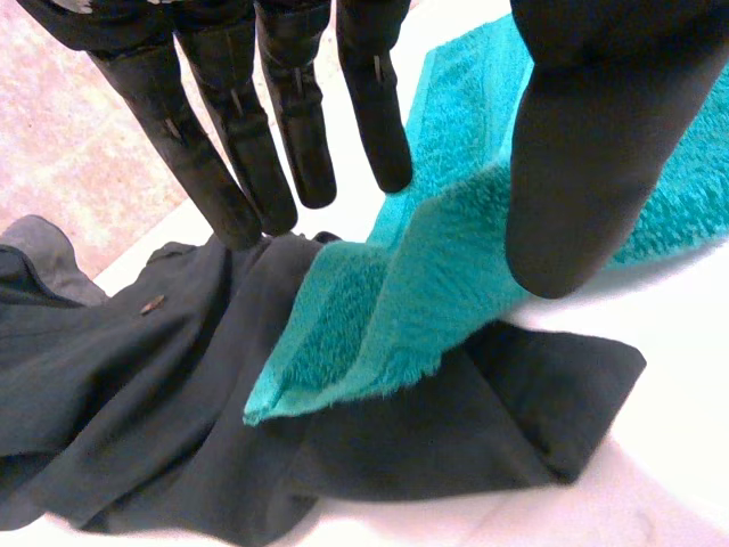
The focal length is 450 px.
The z-distance from the camera to the spot at pixel (130, 214) is 22.5 inches.
In this image, the depth of the spot at pixel (70, 235) is roughly 21.7 inches.
In the real scene, the spot at pixel (64, 161) and the spot at pixel (62, 209) are separated by 2.3 inches, point to point.
